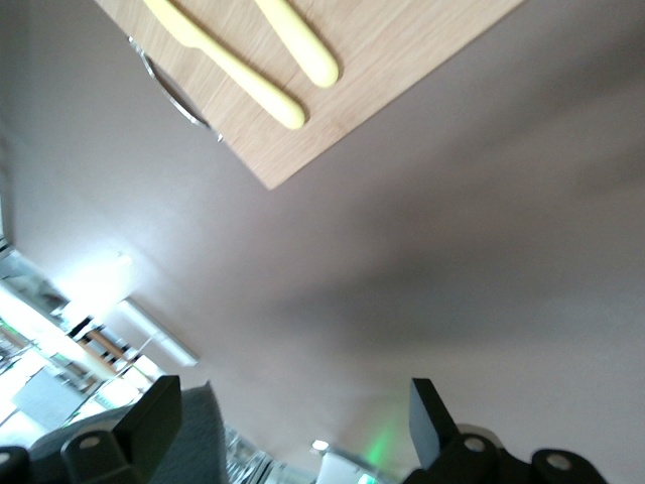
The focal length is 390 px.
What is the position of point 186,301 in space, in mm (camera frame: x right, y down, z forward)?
(-260, 110, 733)

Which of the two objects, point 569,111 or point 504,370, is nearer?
point 569,111

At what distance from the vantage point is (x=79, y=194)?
643mm

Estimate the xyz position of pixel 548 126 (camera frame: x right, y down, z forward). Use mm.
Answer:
(130, -68, 224)

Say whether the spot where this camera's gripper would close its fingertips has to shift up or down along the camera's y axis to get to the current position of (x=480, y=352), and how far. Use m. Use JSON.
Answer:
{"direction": "down", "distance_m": 0.051}

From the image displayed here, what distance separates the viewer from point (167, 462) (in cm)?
18.1

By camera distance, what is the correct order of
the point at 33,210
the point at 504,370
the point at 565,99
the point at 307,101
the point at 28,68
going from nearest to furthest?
the point at 565,99, the point at 307,101, the point at 504,370, the point at 28,68, the point at 33,210

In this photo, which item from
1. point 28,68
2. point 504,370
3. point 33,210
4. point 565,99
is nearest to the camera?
point 565,99

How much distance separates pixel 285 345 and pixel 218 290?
14.1 centimetres

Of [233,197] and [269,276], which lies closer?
[233,197]

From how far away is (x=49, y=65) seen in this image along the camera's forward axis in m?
0.433

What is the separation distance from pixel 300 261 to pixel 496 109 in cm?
27.3

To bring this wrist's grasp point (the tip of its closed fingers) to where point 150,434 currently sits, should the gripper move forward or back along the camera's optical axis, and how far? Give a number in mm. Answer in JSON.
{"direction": "back", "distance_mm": 40}

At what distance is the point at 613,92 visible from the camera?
198mm

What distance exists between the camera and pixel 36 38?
41.2cm

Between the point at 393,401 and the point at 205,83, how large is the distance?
49.4cm

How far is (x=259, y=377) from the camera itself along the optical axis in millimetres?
825

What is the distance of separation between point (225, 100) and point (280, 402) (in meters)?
0.735

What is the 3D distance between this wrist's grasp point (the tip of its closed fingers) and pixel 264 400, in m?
0.836

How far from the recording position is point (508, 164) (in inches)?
9.88

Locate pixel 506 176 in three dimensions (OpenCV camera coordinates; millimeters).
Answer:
(120, -44, 257)

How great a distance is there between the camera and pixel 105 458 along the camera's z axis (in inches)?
3.87

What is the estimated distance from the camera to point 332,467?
3.023ft

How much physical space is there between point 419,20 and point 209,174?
0.282 meters

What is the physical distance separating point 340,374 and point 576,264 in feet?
1.360

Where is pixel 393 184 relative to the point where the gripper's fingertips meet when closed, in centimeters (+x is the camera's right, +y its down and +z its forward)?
(6.5, -10.7, 14.5)

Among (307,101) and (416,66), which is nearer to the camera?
(416,66)
